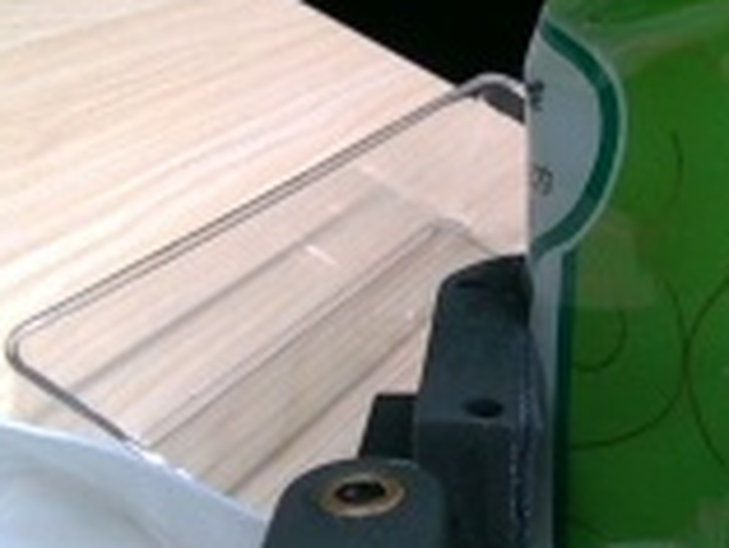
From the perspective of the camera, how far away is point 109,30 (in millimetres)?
537

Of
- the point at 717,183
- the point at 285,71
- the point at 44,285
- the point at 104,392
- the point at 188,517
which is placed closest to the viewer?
the point at 717,183

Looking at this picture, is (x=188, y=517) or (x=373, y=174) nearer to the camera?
(x=188, y=517)

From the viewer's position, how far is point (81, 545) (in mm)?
213

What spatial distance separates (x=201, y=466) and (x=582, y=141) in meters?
0.275

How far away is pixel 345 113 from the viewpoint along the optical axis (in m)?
0.534

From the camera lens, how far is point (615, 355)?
8.0 cm

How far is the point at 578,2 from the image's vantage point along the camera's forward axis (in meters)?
0.075

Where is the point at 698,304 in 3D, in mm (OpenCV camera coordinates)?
(26, 2, 77)

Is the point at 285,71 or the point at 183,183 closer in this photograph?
the point at 183,183

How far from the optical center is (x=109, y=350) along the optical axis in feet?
1.203

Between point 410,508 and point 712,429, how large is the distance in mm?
26

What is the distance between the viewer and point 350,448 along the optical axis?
13.94 inches

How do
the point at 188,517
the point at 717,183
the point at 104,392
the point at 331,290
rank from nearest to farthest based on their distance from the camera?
the point at 717,183 < the point at 188,517 < the point at 104,392 < the point at 331,290

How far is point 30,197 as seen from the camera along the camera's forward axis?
1.383ft

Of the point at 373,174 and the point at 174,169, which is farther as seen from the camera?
the point at 373,174

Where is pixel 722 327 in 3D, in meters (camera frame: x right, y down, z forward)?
(0.028, 0.004, 0.077)

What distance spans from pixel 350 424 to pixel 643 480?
285 mm

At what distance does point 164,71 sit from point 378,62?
0.126 metres

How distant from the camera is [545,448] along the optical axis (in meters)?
0.084

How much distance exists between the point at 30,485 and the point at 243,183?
0.269m

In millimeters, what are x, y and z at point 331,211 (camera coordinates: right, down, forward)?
(-12, -27, 462)

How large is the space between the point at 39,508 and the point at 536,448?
0.153m
